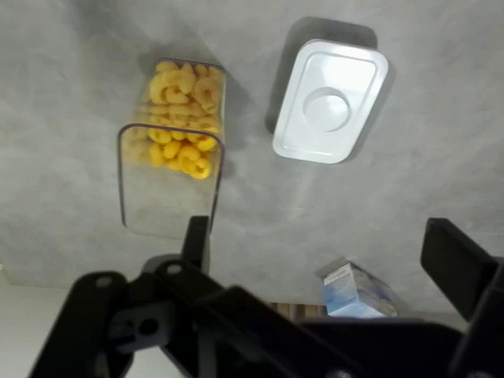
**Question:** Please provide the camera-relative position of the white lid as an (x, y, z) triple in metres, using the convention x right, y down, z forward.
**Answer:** 0.108, -0.134, 0.456

